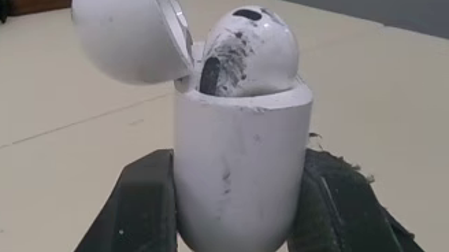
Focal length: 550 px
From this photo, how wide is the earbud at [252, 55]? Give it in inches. ~0.5 in
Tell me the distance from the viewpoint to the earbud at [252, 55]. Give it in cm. ~7.6 cm
